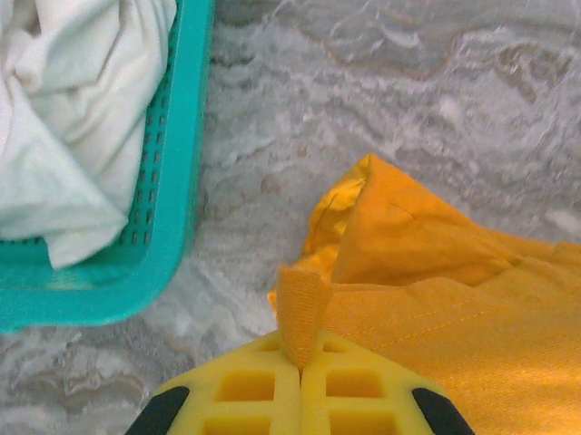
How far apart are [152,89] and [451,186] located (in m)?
0.225

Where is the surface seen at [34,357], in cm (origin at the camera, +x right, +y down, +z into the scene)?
(-17.4, 9.3, 23.4)

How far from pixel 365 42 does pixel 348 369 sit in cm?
26.9

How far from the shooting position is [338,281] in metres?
0.215

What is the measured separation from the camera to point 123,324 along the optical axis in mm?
235

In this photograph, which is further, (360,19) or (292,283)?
(360,19)

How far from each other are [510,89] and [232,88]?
20.6 centimetres

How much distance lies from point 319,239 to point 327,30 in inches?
6.73

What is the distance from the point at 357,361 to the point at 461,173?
207mm

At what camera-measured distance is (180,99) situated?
0.507 ft

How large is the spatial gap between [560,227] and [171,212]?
237mm

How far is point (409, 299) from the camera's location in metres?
0.182

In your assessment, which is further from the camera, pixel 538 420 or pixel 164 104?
pixel 164 104

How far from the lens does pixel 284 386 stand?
0.064 metres

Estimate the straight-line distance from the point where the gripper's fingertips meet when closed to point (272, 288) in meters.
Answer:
0.141

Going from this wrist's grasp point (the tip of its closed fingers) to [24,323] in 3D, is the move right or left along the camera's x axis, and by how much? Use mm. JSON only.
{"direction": "left", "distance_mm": 104}

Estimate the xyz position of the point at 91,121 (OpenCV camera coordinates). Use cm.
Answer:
(-13.7, -6.5, 23.8)

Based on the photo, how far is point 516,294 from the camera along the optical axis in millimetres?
187

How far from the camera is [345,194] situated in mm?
234

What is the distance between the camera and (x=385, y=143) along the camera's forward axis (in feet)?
0.829

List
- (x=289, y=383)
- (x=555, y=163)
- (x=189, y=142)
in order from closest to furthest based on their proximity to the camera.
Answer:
(x=289, y=383)
(x=189, y=142)
(x=555, y=163)

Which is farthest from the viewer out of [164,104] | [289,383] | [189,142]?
[164,104]

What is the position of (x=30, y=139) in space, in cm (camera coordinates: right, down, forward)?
(-15.6, -4.7, 20.8)

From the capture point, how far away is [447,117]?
10.01 inches

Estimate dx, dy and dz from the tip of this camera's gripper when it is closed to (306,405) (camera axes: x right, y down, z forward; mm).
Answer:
(1, -4, -35)

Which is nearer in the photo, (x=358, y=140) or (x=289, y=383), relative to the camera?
(x=289, y=383)

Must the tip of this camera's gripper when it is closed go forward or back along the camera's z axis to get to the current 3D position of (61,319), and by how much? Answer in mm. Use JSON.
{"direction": "forward", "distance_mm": 39}
